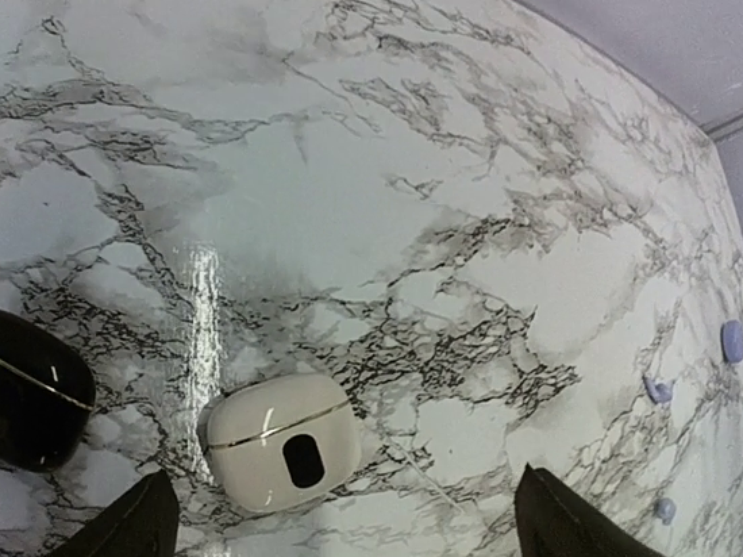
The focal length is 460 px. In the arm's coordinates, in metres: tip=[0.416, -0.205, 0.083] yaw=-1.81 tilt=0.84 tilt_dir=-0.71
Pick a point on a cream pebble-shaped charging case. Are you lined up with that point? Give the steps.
Cream pebble-shaped charging case: pixel (284, 444)
Spot straight below the gripper: (275, 470)
Offset right in the image ≈ 0.003 m
Offset up in the image ≈ 0.009 m
Image right, in the arm's axes = (cos(yaw), sin(yaw)) = (cos(-1.81), sin(-1.81)) = (-0.237, -0.972)
Image up, in the arm's axes = (-sin(yaw), cos(yaw)) = (0.972, -0.237)
Move = offset right × image right + offset up × image up = 0.003 × (-0.237, -0.972) + 0.009 × (0.972, -0.237) = (0.008, -0.005) m
Target = tip + move = (0.416, -0.205) + (0.008, -0.005) = (0.424, -0.210) m
Distance to move = √(0.008² + (-0.005)²) = 0.009 m
Lined up (within 0.02 m)? 0.009 < 0.02, so yes
